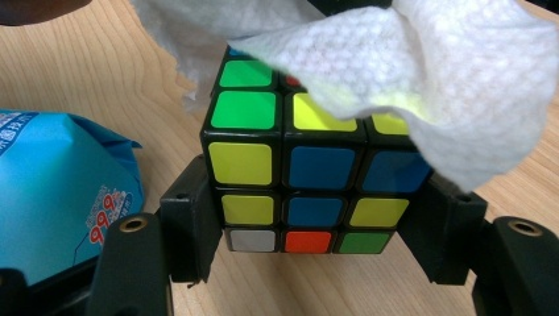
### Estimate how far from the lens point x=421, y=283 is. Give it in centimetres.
13.3 centimeters.

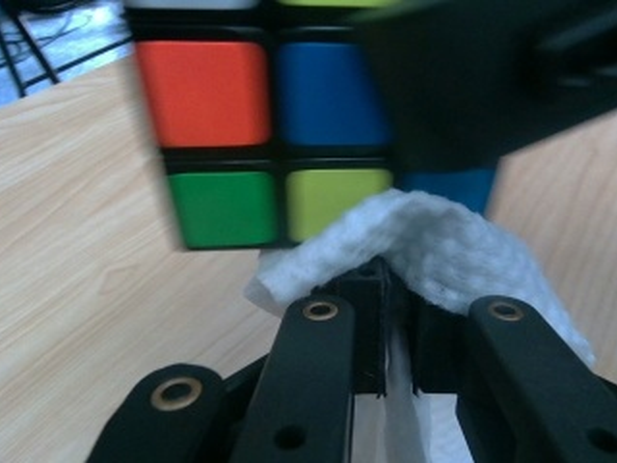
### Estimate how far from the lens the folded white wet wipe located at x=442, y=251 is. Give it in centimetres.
9.0 centimeters.

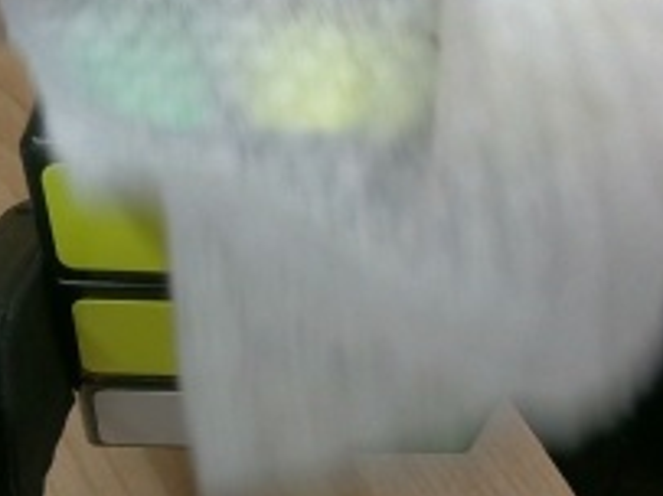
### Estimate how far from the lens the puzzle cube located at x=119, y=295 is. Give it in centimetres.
7.6 centimeters.

